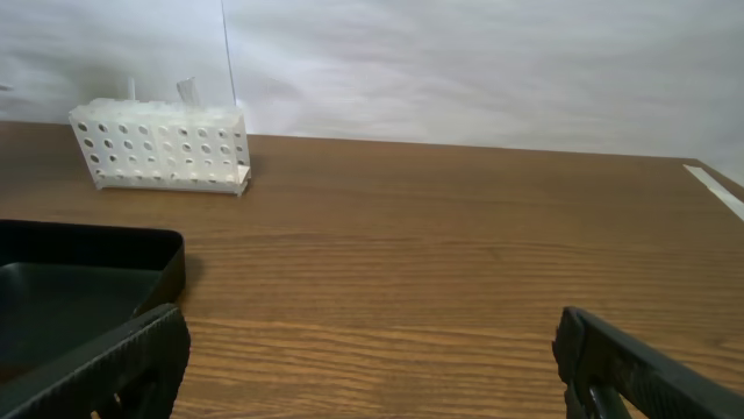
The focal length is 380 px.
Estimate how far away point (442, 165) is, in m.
0.564
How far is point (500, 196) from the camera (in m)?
0.498
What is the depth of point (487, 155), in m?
0.604
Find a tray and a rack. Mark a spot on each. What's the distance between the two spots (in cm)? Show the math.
Tray: at (80, 285), depth ≈ 32.5 cm
Rack: at (159, 148), depth ≈ 43.6 cm
Gap in the image plane ≈ 13.7 cm
Depth gap = 43.6 − 32.5 = 11.1 cm
Straight-line distance = √(gap in the image plane² + depth gap²) = √(13.7² + 11.1²) = 17.6 cm
